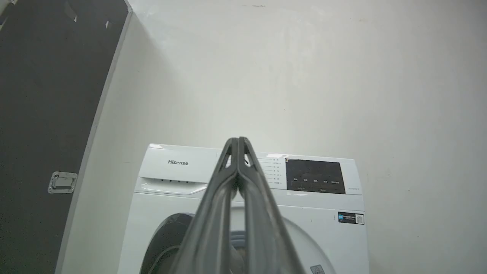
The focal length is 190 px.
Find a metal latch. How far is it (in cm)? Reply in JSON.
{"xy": [61, 182], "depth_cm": 89.8}
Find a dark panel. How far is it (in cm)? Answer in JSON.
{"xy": [38, 95], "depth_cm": 62.0}
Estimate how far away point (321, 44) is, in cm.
121.4
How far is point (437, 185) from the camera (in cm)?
96.2
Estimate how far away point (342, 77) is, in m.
1.143
